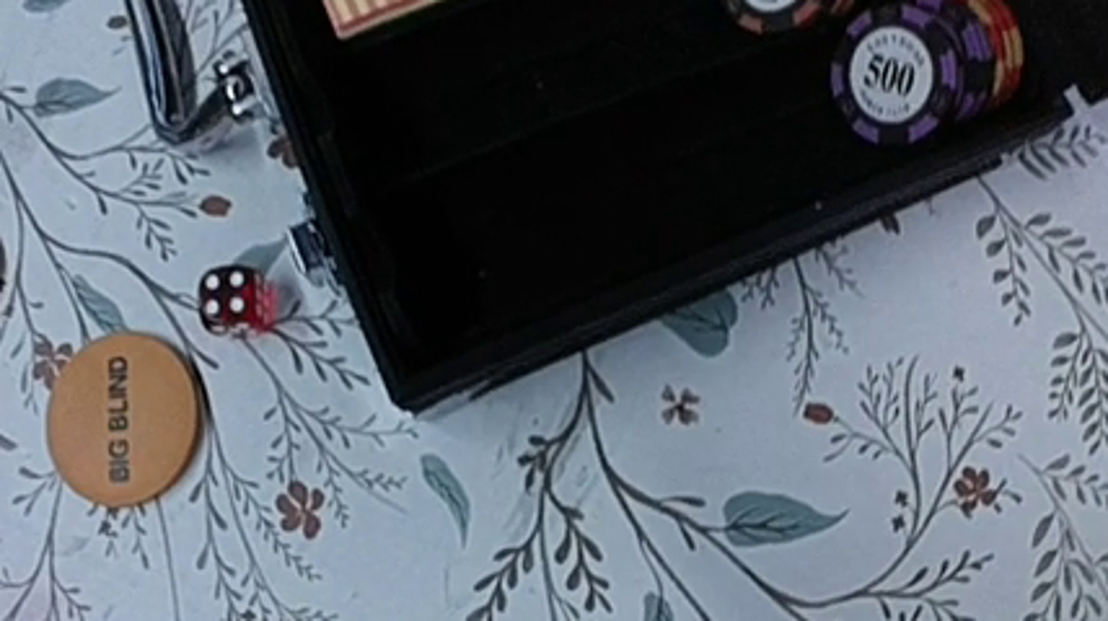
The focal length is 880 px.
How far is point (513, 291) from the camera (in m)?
0.227
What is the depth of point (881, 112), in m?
0.228
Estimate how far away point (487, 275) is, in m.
0.228
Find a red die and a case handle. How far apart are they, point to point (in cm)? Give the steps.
Red die: at (234, 298), depth ≈ 21.6 cm
Case handle: at (182, 117), depth ≈ 23.6 cm
Offset across the image ≈ 6.1 cm
Depth offset = 23.6 − 21.6 = 2.0 cm
Total distance = √(offset across the image² + depth offset²) = √(6.1² + 2.0²) = 6.4 cm
